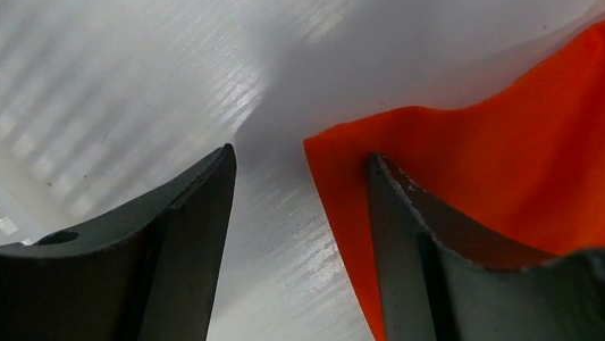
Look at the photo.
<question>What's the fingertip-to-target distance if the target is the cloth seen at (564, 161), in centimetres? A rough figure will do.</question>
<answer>That's about 8cm.</answer>
